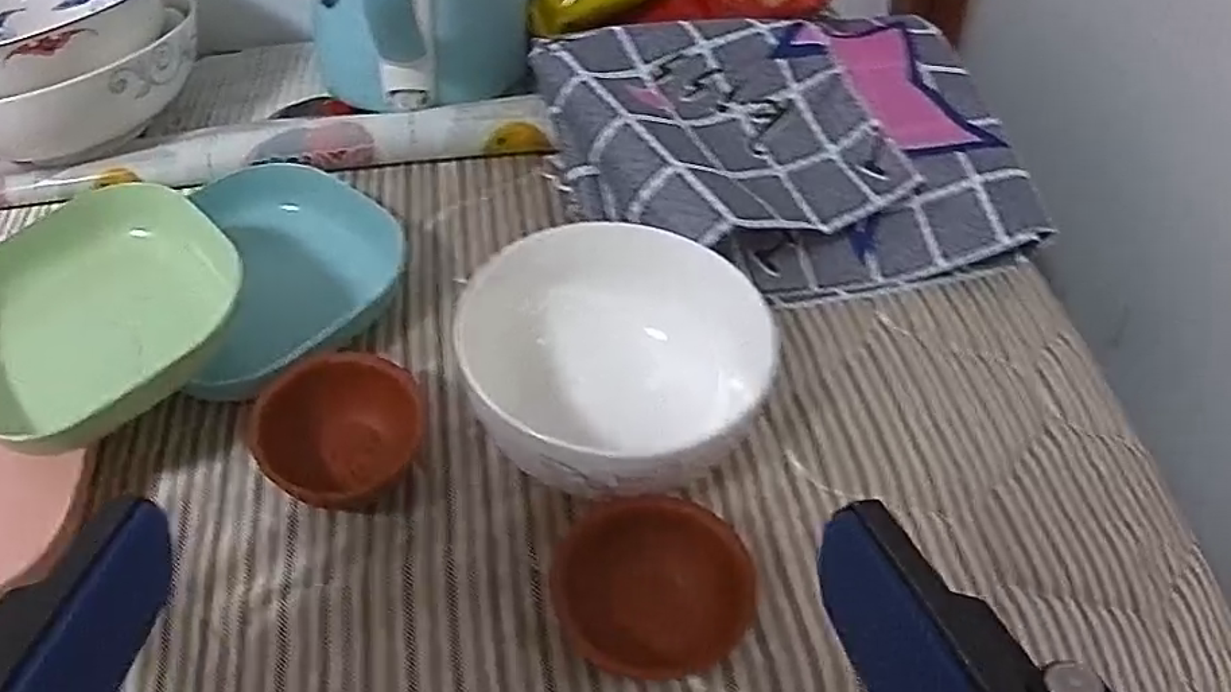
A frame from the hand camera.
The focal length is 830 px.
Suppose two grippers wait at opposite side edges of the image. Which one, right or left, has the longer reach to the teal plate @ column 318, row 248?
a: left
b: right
b
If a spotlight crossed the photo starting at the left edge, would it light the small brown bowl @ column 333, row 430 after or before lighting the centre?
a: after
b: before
b
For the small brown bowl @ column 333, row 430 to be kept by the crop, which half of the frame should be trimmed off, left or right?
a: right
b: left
a
